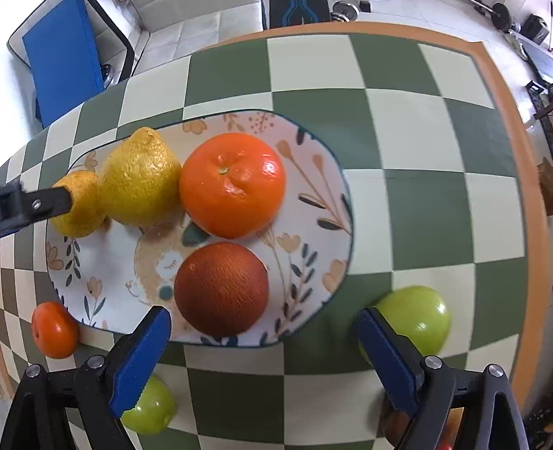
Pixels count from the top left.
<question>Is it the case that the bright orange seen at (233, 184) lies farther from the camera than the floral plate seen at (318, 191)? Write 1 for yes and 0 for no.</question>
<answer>0</answer>
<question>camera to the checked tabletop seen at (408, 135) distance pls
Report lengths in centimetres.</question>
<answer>17.2 cm</answer>
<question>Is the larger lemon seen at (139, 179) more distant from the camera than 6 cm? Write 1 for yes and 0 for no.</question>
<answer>1</answer>
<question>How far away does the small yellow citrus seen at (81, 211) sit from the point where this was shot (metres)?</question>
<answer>0.143 m</answer>
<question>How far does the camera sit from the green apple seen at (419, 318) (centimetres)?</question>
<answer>11.6 cm</answer>
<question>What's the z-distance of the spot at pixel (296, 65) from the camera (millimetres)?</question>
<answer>190 mm</answer>
